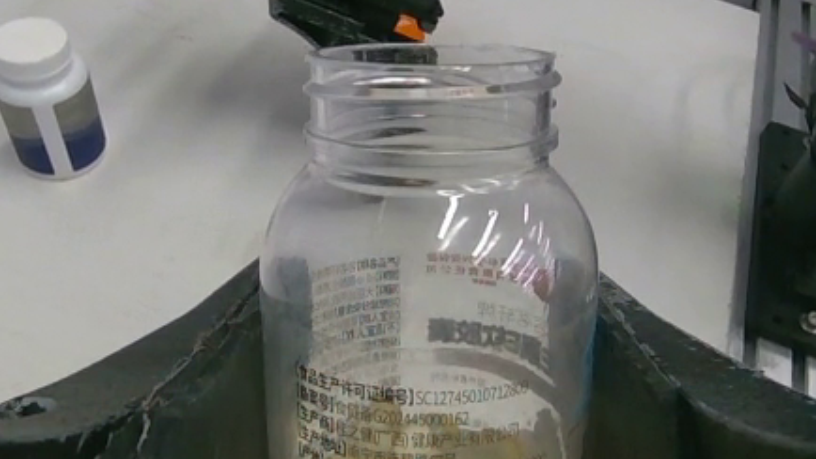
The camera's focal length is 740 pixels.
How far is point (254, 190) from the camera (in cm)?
45.6
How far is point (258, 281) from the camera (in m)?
0.120
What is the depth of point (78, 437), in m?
0.058
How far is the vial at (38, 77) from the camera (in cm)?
41.5
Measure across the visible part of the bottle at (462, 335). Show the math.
Actual size ≈ 4.7 cm
Endpoints: (264, 335), (593, 335)
Size in the image = 593 − 264 = 329 px
